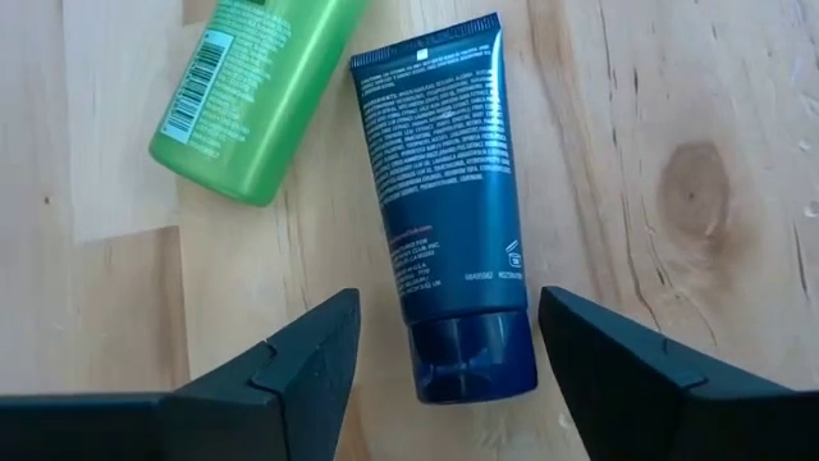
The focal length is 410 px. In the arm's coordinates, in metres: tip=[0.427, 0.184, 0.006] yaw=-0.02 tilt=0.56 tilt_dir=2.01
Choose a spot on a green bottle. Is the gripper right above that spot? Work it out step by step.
Green bottle: at (250, 88)
Where the gripper would land: (458, 300)
Error right in the picture ≈ -0.051 m
Error up in the picture ≈ 0.055 m
Picture right, in the arm's axes = (cos(yaw), sin(yaw)) = (cos(-0.02), sin(-0.02)) = (1.000, -0.020)
Picture up, in the arm's axes = (-sin(yaw), cos(yaw)) = (0.020, 1.000)
Move = error right × picture right + error up × picture up = -0.051 × (1.000, -0.020) + 0.055 × (0.020, 1.000) = (-0.050, 0.056) m
Target = tip + move = (0.427, 0.184) + (-0.050, 0.056) = (0.377, 0.240) m
Length of the move = √((-0.050)² + 0.056²) = 0.075 m
Lined up (within 0.02 m)? 0.075 ≥ 0.02, so no
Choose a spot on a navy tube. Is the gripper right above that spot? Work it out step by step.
Navy tube: at (440, 210)
Where the gripper would land: (458, 300)
Error right in the picture ≈ -0.001 m
Error up in the picture ≈ 0.021 m
Picture right, in the arm's axes = (cos(yaw), sin(yaw)) = (cos(-0.02), sin(-0.02)) = (1.000, -0.020)
Picture up, in the arm's axes = (-sin(yaw), cos(yaw)) = (0.020, 1.000)
Move = error right × picture right + error up × picture up = -0.001 × (1.000, -0.020) + 0.021 × (0.020, 1.000) = (-0.001, 0.021) m
Target = tip + move = (0.427, 0.184) + (-0.001, 0.021) = (0.426, 0.205) m
Length of the move = √((-0.001)² + 0.021²) = 0.021 m
Lined up (within 0.02 m)? 0.021 ≥ 0.02, so no
